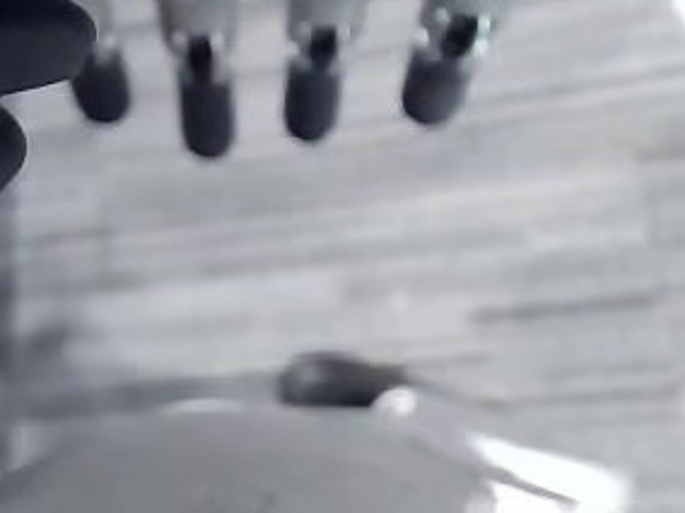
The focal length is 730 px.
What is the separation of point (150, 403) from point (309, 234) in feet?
0.642

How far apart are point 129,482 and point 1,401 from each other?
558mm

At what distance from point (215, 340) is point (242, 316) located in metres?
0.030

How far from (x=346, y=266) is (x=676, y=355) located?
0.808ft

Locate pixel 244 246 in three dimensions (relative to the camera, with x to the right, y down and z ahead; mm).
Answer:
(-83, -9, 614)

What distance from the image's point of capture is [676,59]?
57.4cm

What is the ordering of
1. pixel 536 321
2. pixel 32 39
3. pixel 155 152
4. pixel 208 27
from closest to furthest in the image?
pixel 32 39 → pixel 208 27 → pixel 536 321 → pixel 155 152

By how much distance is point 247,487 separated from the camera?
0.152m

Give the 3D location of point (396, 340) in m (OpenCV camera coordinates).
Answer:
(0.041, 0.064, 0.588)

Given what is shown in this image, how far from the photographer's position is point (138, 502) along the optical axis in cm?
14.3

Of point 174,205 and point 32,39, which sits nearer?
point 32,39

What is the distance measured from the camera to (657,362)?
1.826 feet

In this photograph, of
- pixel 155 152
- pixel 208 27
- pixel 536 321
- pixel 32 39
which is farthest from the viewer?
pixel 155 152

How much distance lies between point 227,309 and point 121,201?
0.140 meters

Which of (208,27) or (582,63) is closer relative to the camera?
(208,27)

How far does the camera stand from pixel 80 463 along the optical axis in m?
0.153

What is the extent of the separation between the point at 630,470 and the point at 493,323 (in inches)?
5.29

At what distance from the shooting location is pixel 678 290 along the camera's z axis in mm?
559

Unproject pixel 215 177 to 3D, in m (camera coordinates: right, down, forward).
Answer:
(-0.110, -0.070, 0.623)

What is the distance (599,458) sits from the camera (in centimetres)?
55.7

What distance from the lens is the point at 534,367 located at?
0.570m

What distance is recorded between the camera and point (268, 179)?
61.5cm
